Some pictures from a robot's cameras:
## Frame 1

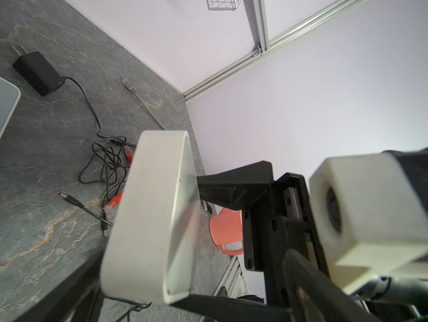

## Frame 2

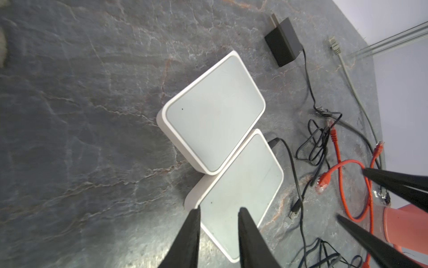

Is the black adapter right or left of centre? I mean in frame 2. right
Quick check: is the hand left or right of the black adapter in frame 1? right
